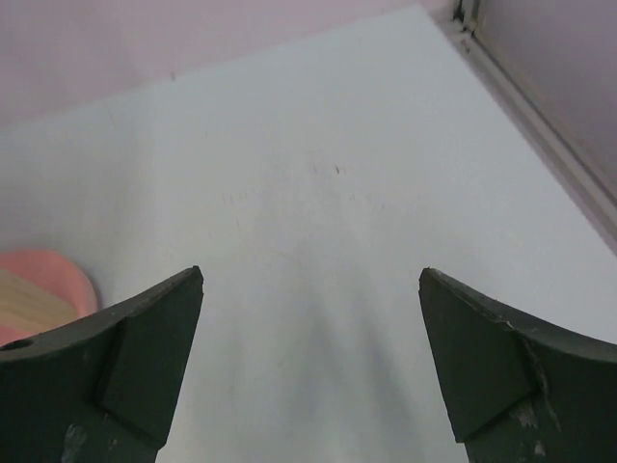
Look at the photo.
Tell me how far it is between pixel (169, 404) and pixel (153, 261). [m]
That's roughly 0.245 metres.
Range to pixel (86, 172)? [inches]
That's 16.5 inches.
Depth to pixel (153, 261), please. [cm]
Pixel (153, 261) sits about 33.9 centimetres away.
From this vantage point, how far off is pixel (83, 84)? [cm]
I'd estimate 47.5 centimetres.
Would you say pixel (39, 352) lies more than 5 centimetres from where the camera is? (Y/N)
Y.
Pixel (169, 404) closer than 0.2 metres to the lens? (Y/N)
Y.
